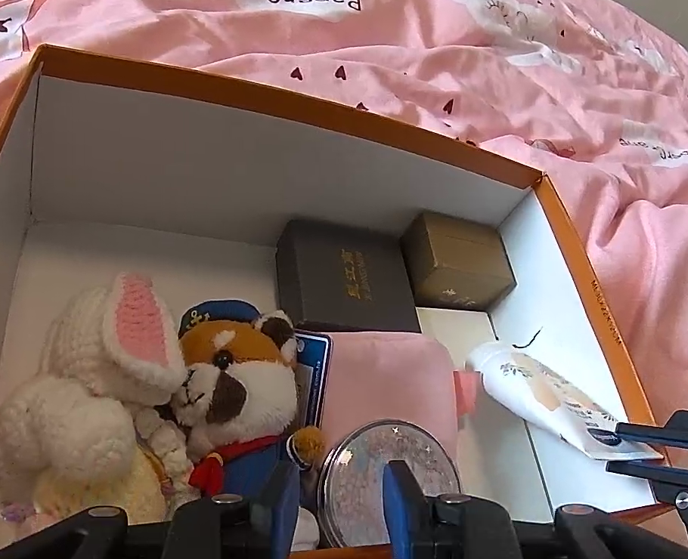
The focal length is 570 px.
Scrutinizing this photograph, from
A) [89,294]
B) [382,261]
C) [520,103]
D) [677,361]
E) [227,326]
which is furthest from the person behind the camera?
[520,103]

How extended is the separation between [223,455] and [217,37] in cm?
38.4

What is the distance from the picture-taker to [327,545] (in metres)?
0.216

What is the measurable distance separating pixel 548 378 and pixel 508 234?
123mm

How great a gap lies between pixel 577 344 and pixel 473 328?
72 millimetres

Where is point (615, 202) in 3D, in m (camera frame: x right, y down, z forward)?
(0.243, -0.074, 0.465)

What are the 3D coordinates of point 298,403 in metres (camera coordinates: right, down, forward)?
(-0.020, 0.055, 0.244)

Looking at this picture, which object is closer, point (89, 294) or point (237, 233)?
point (89, 294)

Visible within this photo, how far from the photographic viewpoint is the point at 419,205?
13.62 inches

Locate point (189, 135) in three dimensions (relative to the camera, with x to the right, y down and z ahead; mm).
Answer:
(-78, -74, 274)

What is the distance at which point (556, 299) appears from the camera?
31.6 cm

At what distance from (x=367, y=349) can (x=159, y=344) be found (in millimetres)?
106

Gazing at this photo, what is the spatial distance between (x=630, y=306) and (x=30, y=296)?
40.7 centimetres

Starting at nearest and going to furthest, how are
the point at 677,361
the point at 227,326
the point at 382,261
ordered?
the point at 227,326, the point at 382,261, the point at 677,361

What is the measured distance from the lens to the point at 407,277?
1.135 ft

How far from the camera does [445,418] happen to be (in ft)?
0.906

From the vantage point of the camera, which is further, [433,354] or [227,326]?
[433,354]

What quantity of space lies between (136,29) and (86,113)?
19.5 centimetres

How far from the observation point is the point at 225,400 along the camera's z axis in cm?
21.6

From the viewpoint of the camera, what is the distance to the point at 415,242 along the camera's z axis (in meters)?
0.351

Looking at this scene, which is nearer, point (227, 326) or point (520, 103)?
point (227, 326)

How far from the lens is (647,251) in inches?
17.11

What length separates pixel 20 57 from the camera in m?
0.348
